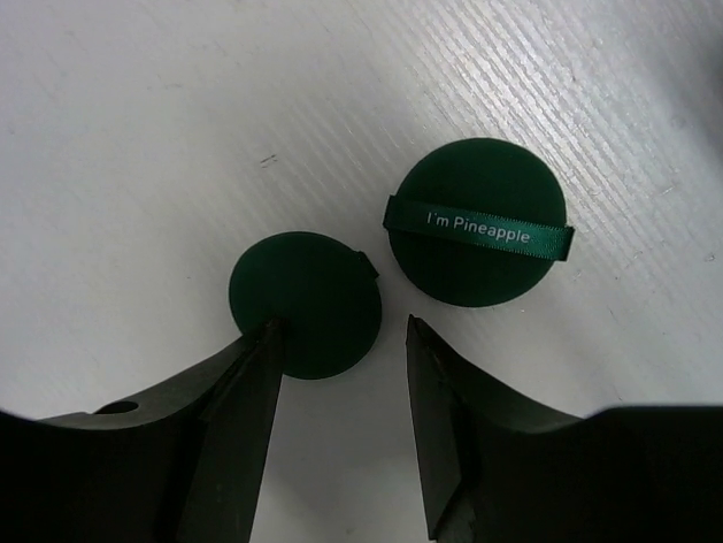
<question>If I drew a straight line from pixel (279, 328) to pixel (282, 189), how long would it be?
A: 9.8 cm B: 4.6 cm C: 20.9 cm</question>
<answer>B</answer>
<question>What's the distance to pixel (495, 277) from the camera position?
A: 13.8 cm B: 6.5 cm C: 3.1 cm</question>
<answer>A</answer>
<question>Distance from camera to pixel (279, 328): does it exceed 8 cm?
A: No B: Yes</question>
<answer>B</answer>
